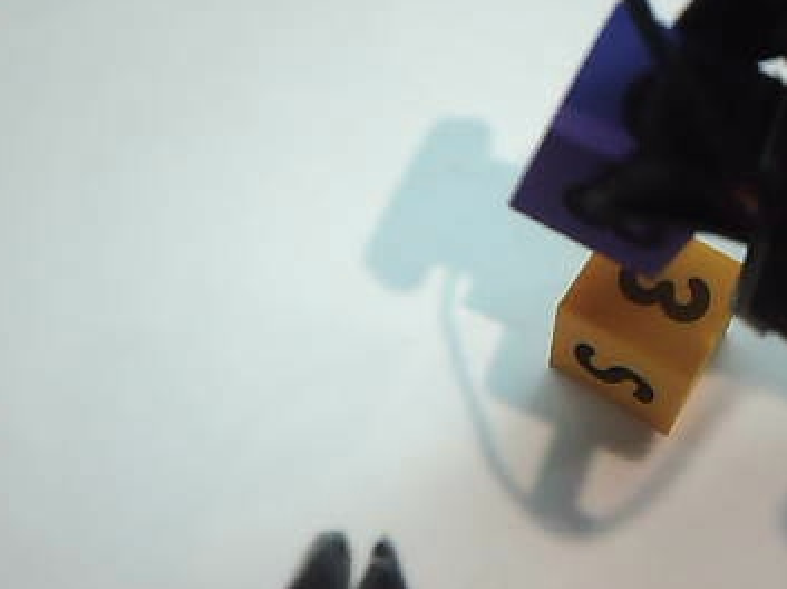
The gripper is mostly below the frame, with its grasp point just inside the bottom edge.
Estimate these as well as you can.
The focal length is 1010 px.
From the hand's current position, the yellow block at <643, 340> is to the right.
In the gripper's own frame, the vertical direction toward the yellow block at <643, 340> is down.
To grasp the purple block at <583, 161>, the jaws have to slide right.
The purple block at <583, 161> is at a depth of 0.277 m.
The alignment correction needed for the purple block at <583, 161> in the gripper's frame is 0.042 m right and 0.052 m down.
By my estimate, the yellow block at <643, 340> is 0.337 m from the camera.
